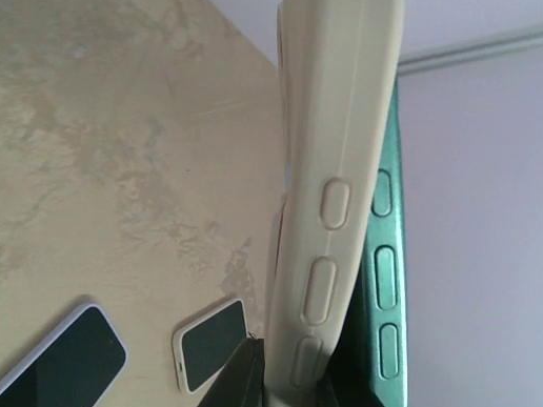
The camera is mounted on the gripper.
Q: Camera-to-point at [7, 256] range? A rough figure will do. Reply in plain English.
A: The point at [7, 256] is at a depth of 306 millimeters.
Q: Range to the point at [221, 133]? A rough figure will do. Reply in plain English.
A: The camera is separated from the point at [221, 133] by 607 millimeters.
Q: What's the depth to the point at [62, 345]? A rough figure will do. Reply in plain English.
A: The distance from the camera to the point at [62, 345] comes out to 327 millimeters.
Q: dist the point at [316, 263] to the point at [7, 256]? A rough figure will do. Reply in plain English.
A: The distance separating the point at [316, 263] and the point at [7, 256] is roughly 319 millimeters.
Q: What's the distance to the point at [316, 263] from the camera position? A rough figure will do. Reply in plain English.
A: The camera is separated from the point at [316, 263] by 60 millimeters.
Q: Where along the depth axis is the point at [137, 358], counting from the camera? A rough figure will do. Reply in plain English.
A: The distance from the camera to the point at [137, 358] comes out to 411 millimeters.
